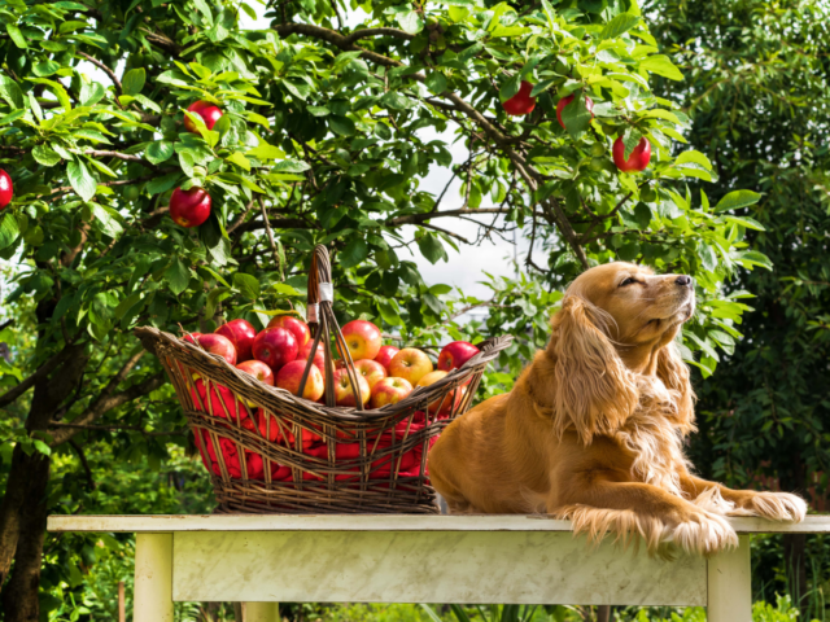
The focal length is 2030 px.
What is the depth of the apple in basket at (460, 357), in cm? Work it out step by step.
Opposite edges: (438, 368), (470, 342)
Actual span ~ 7.1 cm
Span in the image = sqrt((470 - 438)**2 + (368 - 342)**2) = 41 px
Depth = focal length * actual span / span in the image = 2030 * 7.1 / 41 = 351.5 cm
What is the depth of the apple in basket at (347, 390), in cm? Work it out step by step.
Opposite edges: (345, 368), (345, 406)
Actual span ~ 6.1 cm
Span in the image = 406 - 368 = 38 px
Depth = focal length * actual span / span in the image = 2030 * 6.1 / 38 = 325.9 cm
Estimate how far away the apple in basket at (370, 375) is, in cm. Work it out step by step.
Opposite edges: (355, 360), (373, 386)
Actual span ~ 5.2 cm
Span in the image = sqrt((373 - 355)**2 + (386 - 360)**2) = 32 px
Depth = focal length * actual span / span in the image = 2030 * 5.2 / 32 = 329.9 cm
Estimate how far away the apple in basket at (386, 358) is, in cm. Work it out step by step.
Opposite edges: (396, 347), (384, 367)
Actual span ~ 4.2 cm
Span in the image = sqrt((396 - 384)**2 + (367 - 347)**2) = 23 px
Depth = focal length * actual span / span in the image = 2030 * 4.2 / 23 = 370.7 cm
